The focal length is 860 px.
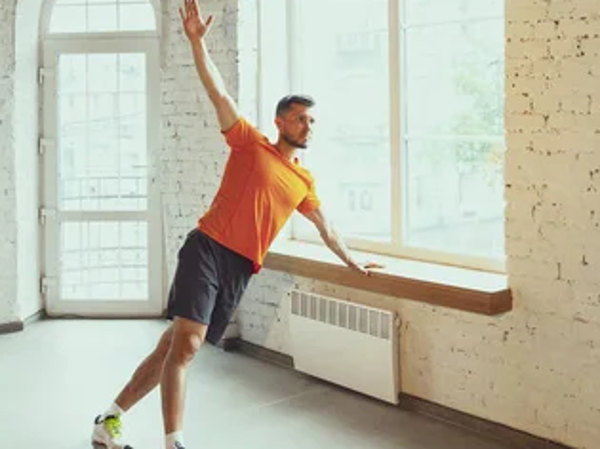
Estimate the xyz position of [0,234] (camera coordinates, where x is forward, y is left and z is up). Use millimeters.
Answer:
(5890, 2074, -73)

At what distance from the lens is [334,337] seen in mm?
4656

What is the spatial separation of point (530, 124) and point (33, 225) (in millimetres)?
3895

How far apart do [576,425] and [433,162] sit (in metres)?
1.51

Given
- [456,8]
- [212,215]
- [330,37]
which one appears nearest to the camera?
[212,215]

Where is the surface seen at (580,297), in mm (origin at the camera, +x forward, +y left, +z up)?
(3590, -1147, -299)

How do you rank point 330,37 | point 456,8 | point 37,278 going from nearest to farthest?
point 456,8 → point 330,37 → point 37,278

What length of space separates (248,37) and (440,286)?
219 cm

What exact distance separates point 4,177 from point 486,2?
11.5 ft

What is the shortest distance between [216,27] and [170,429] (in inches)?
111

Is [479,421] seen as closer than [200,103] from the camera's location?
Yes

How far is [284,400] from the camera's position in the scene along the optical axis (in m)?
4.53

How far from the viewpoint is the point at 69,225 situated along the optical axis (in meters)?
6.34

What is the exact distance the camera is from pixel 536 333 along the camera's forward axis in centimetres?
378

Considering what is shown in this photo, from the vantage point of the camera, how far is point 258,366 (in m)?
5.20

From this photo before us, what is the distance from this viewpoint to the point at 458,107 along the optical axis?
4336mm

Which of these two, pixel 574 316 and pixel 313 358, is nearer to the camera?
pixel 574 316

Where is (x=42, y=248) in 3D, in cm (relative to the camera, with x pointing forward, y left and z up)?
(634, 192, -18)

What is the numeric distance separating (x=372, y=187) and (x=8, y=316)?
282cm

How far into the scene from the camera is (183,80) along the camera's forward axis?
18.6 feet

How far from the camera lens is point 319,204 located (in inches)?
148

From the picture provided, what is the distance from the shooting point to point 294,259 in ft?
16.0

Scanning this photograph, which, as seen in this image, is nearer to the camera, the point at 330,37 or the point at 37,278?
the point at 330,37
